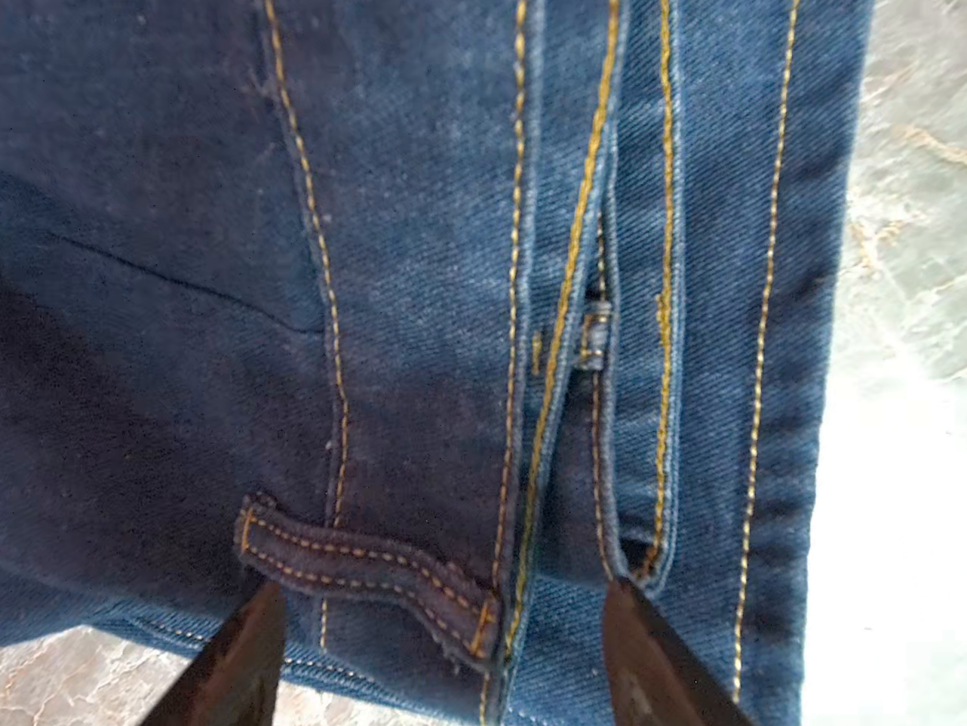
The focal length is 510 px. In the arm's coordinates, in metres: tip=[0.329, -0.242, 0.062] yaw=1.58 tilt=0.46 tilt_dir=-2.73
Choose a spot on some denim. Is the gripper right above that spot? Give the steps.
Denim: at (471, 238)
Spot straight below the gripper: (443, 598)
Gap right in the image ≈ 0.007 m
Gap up in the image ≈ 0.064 m
Image right, in the arm's axes = (cos(yaw), sin(yaw)) = (cos(1.58), sin(1.58)) = (-0.009, 1.000)
Image up, in the arm's axes = (-sin(yaw), cos(yaw)) = (-1.000, -0.009)
Move = gap right × image right + gap up × image up = 0.007 × (-0.009, 1.000) + 0.064 × (-1.000, -0.009) = (-0.064, 0.006) m
Target = tip + move = (0.329, -0.242) + (-0.064, 0.006) = (0.265, -0.236) m
Length of the move = √((-0.064)² + 0.006²) = 0.064 m
Lined up (within 0.02 m)? 0.064 ≥ 0.02, so no
